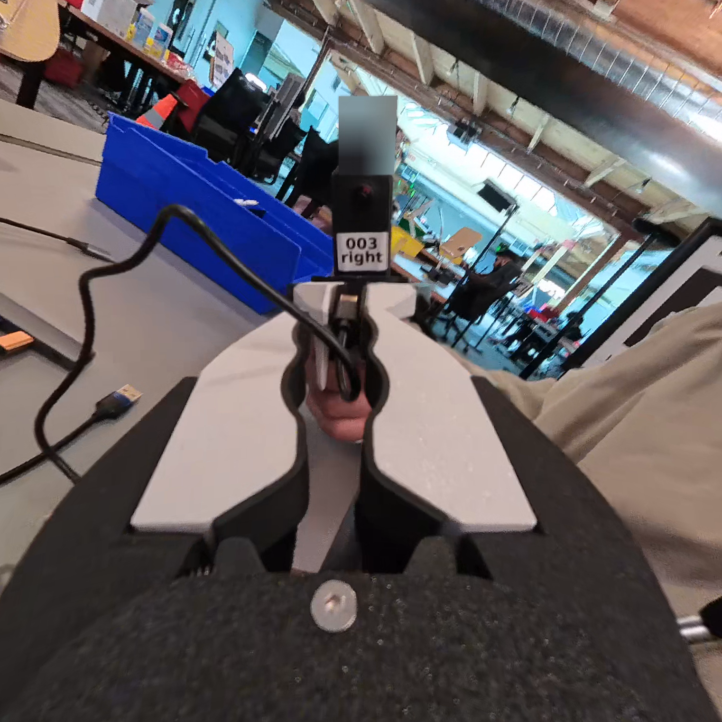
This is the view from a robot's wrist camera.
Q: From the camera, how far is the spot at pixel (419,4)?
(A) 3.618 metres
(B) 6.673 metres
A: (A) 3.618 metres
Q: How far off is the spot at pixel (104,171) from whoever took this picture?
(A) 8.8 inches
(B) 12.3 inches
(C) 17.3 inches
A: (C) 17.3 inches
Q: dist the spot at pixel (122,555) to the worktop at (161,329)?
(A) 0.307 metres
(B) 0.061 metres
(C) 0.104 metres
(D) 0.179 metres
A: (A) 0.307 metres
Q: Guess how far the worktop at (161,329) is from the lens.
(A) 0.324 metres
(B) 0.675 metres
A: (A) 0.324 metres
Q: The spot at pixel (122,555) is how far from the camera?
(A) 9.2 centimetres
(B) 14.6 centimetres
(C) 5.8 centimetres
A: (C) 5.8 centimetres
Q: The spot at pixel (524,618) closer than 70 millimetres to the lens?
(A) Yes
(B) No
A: (A) Yes
